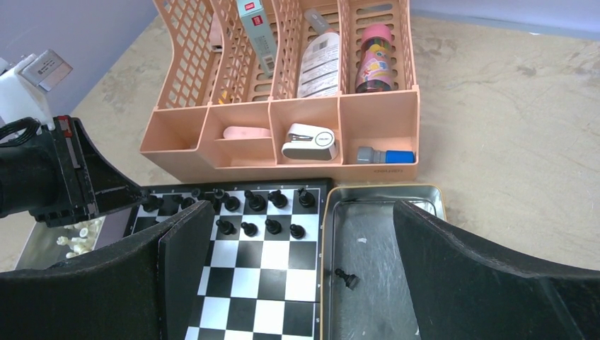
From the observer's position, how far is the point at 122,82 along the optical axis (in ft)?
1.92

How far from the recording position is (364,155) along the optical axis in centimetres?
35.5

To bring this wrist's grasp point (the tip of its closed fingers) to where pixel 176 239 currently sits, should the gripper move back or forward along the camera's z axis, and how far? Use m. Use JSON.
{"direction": "back", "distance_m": 0.043}

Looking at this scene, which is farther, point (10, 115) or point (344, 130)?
point (344, 130)

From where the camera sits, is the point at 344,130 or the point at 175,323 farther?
the point at 344,130

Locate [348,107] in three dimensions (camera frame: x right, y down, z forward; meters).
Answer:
(0.048, -0.076, 0.345)

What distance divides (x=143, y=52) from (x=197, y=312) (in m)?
0.53

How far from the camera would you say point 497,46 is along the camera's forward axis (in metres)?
0.42

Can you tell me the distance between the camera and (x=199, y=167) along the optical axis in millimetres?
388

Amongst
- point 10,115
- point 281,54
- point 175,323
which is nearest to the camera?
point 175,323

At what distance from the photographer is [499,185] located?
1.111ft

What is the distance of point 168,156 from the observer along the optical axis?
1.213 ft

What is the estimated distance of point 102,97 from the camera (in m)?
0.58

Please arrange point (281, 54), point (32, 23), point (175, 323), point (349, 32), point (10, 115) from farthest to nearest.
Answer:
point (32, 23)
point (349, 32)
point (281, 54)
point (10, 115)
point (175, 323)

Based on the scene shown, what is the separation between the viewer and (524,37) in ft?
1.36

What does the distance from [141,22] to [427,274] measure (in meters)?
0.77

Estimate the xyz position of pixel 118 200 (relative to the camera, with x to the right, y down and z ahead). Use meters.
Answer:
(-0.203, 0.027, 0.331)

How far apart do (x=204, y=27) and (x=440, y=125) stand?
1.326 feet

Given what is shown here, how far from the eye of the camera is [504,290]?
6.6cm

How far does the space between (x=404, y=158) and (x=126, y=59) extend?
0.59 meters

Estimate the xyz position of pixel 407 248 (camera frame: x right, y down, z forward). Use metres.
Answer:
(0.043, 0.031, 0.129)

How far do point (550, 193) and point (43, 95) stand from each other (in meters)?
0.51

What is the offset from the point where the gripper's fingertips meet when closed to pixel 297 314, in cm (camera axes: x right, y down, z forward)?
(-0.7, 12.8, 16.5)

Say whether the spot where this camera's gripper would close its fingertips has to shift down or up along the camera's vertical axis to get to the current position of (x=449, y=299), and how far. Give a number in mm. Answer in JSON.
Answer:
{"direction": "down", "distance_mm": 22}

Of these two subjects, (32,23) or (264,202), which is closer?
(264,202)

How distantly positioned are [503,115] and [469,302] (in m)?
0.37

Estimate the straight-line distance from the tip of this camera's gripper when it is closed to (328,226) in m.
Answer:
0.21
